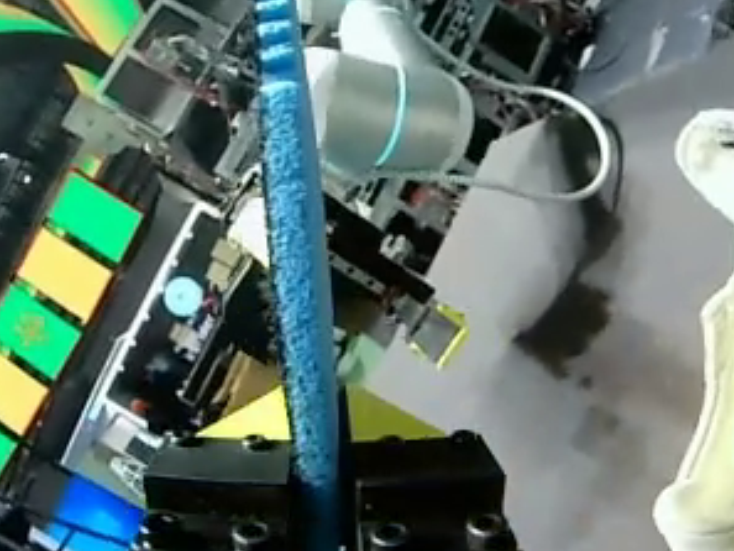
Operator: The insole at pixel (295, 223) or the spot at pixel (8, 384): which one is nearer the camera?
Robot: The insole at pixel (295, 223) is in front.
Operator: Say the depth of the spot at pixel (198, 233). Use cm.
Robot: The depth is 575.2 centimetres.
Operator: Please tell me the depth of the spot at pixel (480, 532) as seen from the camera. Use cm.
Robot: Around 7.1 centimetres.
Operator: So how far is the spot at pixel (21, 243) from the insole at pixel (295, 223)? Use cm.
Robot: Looks like 745.3 centimetres.
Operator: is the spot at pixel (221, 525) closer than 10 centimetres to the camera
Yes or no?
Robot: Yes.
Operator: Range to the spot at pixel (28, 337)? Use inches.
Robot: Somewhere near 214.0 inches.
